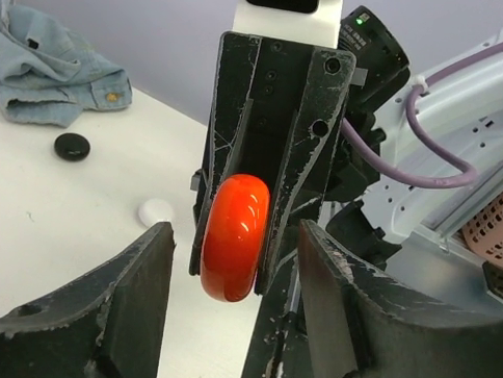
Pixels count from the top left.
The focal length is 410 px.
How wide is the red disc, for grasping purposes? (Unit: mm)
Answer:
20 mm
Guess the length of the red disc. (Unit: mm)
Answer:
47 mm
